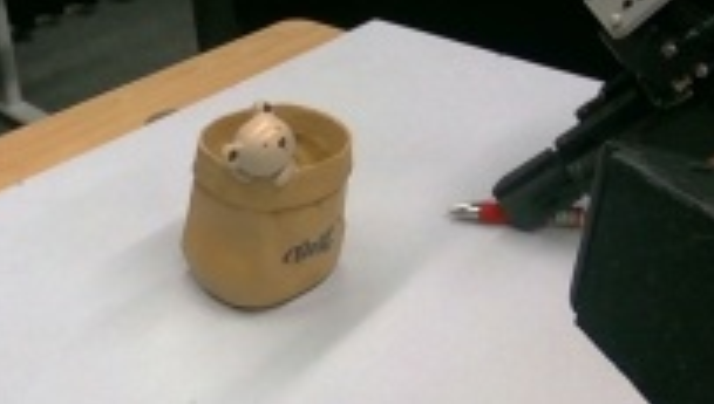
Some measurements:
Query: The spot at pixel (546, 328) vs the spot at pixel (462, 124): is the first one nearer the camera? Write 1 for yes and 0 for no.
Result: 1
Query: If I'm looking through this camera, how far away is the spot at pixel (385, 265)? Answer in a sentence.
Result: The spot at pixel (385, 265) lies at roughly 42.2 cm from the camera.
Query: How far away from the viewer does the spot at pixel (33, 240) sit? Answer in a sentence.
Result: The spot at pixel (33, 240) lies at roughly 41.2 cm from the camera.
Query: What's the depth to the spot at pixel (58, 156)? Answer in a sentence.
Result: From the viewpoint of this photo, the spot at pixel (58, 156) is 52.8 cm away.
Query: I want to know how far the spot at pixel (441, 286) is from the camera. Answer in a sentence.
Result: The photo places the spot at pixel (441, 286) at a depth of 41.1 cm.
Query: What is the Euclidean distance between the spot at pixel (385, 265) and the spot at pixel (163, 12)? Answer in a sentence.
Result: From the spot at pixel (385, 265) to the spot at pixel (163, 12) it is 240.8 cm.
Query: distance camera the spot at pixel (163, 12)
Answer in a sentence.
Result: Along the camera's viewing axis, the spot at pixel (163, 12) is 261.9 cm out.
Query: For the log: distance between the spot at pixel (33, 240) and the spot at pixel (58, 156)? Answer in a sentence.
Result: The actual distance between the spot at pixel (33, 240) and the spot at pixel (58, 156) is close to 13.2 cm.
